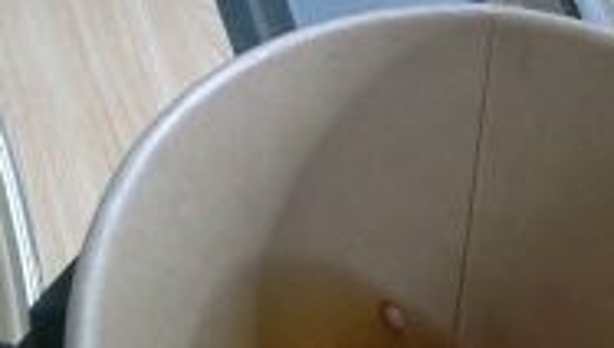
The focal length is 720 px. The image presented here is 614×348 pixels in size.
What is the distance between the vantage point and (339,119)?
0.098 meters

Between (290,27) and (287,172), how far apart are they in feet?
5.390

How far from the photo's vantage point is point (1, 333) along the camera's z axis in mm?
150

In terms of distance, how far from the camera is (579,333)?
112mm

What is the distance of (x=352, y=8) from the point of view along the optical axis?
1635mm

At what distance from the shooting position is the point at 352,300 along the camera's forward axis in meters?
0.123

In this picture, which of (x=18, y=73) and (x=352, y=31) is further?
(x=18, y=73)

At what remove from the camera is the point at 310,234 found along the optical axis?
10.8cm

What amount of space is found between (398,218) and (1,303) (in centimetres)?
8.7

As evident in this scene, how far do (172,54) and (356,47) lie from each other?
35.9 cm

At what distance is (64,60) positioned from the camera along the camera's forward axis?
1.206ft

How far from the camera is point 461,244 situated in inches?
4.72

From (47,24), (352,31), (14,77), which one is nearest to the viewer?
(352,31)

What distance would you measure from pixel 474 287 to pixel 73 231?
24.3 centimetres

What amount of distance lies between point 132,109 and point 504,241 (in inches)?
11.94

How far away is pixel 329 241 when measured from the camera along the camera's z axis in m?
0.112

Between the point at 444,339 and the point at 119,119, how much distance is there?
0.920ft

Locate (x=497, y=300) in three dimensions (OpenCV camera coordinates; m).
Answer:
(0.034, 0.022, 0.124)

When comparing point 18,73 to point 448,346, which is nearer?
point 448,346

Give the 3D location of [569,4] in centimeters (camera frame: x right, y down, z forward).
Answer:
(51.9, -33.4, 136.1)

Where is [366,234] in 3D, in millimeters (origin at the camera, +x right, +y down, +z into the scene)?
(10, 10, 116)

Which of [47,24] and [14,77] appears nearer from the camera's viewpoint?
[14,77]

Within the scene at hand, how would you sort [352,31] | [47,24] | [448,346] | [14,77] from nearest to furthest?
[352,31] < [448,346] < [14,77] < [47,24]
